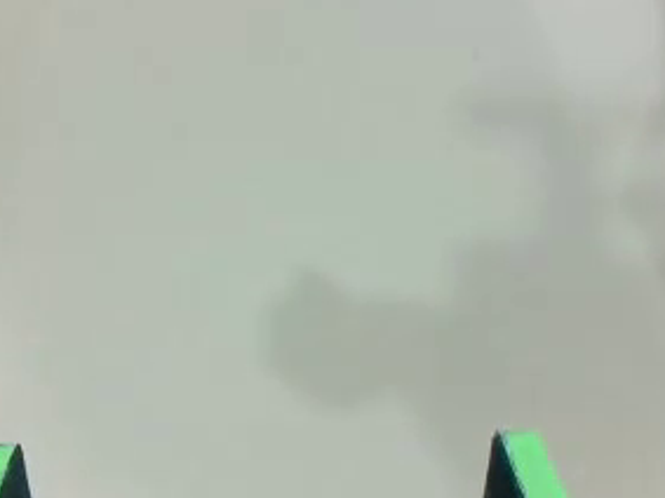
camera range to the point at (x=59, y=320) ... 36.0 centimeters
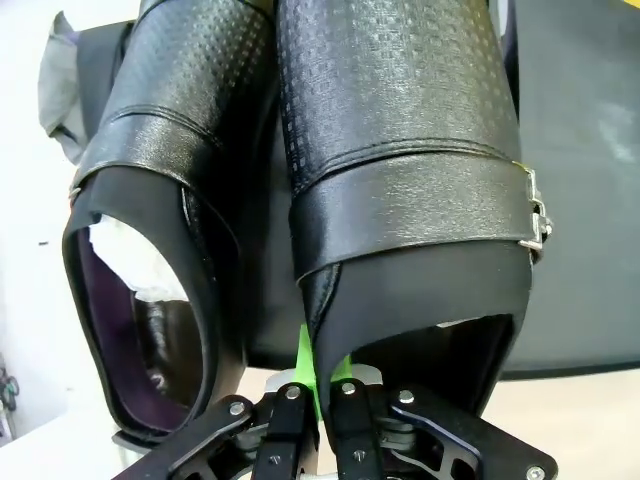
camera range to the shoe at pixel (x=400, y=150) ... 9.3 centimeters
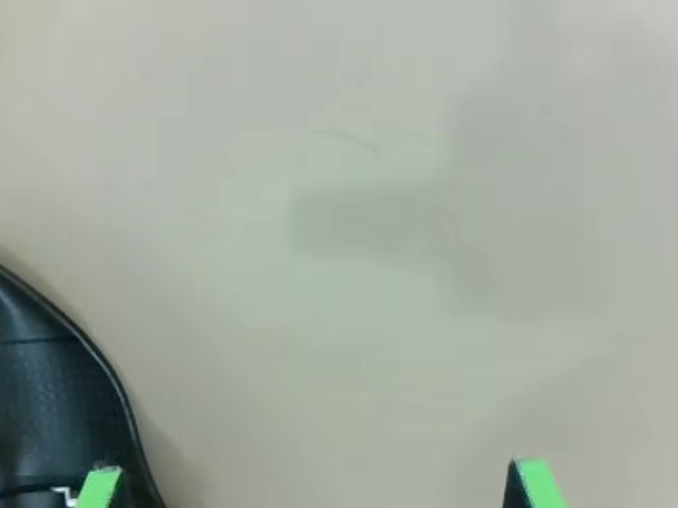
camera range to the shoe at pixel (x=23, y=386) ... 31.5 centimeters
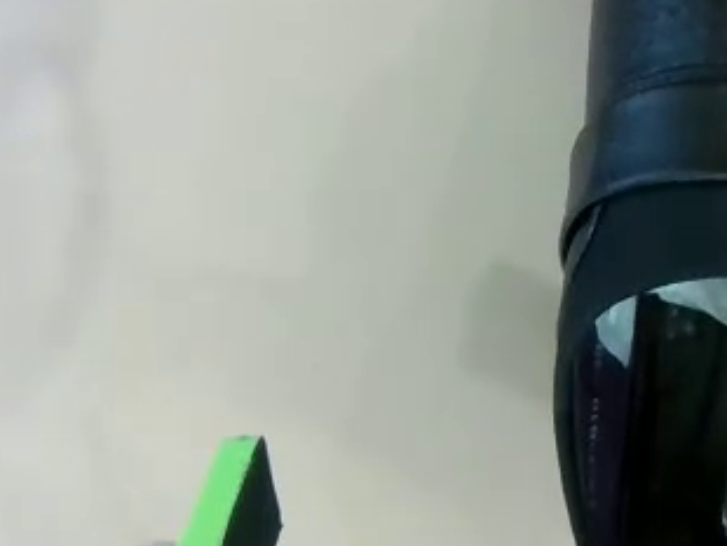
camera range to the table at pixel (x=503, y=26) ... 23.8 centimeters
